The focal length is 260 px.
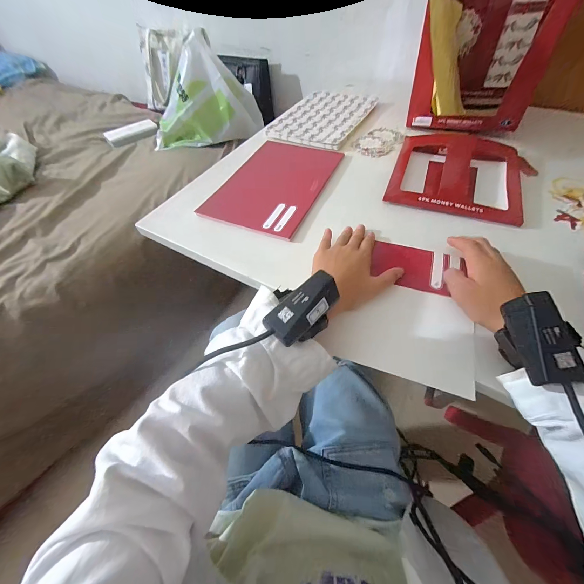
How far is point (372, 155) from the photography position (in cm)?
50.8

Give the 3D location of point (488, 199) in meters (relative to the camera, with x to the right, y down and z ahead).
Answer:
(0.307, -0.144, 0.407)

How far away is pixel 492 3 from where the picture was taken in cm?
52.6

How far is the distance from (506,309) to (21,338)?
2.476 ft

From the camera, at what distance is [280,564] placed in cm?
26.0

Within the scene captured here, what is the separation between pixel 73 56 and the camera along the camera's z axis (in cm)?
131.2

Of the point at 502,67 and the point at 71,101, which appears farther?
the point at 71,101

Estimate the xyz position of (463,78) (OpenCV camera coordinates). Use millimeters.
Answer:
(399, -497, 606)

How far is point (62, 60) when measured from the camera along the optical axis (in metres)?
1.36

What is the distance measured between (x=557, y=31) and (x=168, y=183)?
2.657ft

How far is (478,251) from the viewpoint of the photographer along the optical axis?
294 mm

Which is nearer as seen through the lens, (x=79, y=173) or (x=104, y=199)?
(x=104, y=199)

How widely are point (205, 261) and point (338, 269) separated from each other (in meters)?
0.20

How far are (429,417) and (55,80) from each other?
221.7cm

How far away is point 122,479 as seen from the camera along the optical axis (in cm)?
15.7

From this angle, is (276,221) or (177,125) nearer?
(276,221)

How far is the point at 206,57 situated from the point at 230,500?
3.019ft

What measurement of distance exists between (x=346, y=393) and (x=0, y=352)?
63.9cm

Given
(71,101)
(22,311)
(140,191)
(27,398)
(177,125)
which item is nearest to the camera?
(22,311)

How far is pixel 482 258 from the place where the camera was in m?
0.29

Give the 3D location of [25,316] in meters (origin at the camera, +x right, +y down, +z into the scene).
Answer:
(-0.501, 0.046, 0.489)

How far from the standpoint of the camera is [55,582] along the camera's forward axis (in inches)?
5.08

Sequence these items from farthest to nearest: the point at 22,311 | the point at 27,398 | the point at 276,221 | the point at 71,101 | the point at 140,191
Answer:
the point at 71,101 > the point at 140,191 > the point at 27,398 > the point at 22,311 > the point at 276,221
